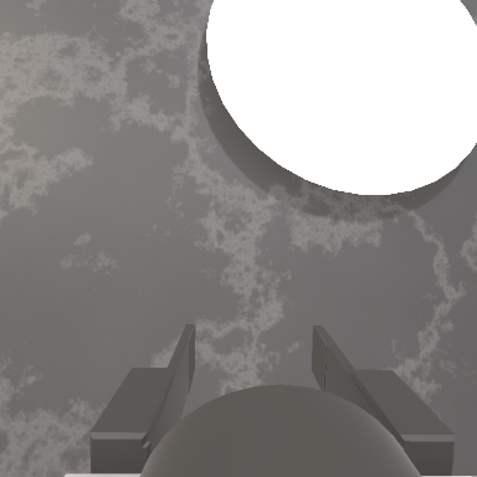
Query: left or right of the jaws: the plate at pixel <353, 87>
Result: right
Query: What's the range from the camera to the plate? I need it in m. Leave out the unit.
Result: 0.249
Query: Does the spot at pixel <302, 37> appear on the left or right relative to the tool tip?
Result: right
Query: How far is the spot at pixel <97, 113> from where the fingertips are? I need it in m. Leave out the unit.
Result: 0.180
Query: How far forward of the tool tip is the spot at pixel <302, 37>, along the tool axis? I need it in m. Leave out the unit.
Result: 0.102
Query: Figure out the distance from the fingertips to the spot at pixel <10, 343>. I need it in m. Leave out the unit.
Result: 0.138
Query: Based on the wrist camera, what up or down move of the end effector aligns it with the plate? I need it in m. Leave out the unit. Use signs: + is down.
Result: -0.159
